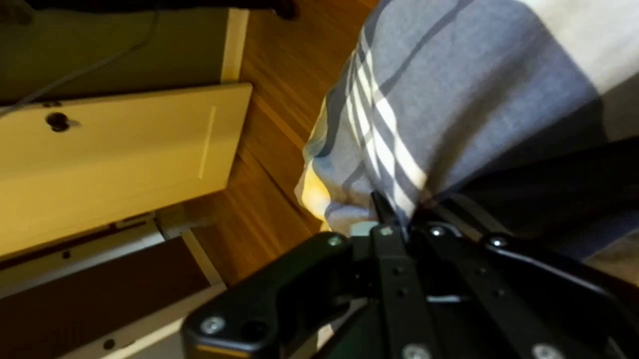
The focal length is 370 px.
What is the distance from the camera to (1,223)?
1.403 m

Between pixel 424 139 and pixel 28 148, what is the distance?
151.7 cm

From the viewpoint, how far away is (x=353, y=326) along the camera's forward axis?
88 millimetres

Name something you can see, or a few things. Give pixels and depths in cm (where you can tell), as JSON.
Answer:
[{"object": "striped cloth", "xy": [384, 145], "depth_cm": 15.3}, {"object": "door", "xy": [124, 159]}]

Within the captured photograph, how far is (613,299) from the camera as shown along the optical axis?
93 millimetres

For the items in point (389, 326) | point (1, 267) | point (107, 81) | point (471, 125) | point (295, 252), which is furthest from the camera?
point (1, 267)

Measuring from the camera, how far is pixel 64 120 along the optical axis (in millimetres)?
1254

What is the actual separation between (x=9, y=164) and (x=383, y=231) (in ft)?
5.105

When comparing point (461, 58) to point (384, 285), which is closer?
point (384, 285)

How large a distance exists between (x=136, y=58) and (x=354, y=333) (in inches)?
58.52

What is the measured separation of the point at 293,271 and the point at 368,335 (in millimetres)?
29

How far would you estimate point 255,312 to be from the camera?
0.089 metres

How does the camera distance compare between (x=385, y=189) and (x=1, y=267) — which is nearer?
(x=385, y=189)

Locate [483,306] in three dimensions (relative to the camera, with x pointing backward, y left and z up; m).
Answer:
(-0.085, -0.037, -0.029)

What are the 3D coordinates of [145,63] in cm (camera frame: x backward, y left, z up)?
(-135.5, 65.4, 43.5)

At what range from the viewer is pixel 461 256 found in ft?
0.351

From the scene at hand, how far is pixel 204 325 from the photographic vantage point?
3.34 inches

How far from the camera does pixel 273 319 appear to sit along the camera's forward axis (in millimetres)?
89
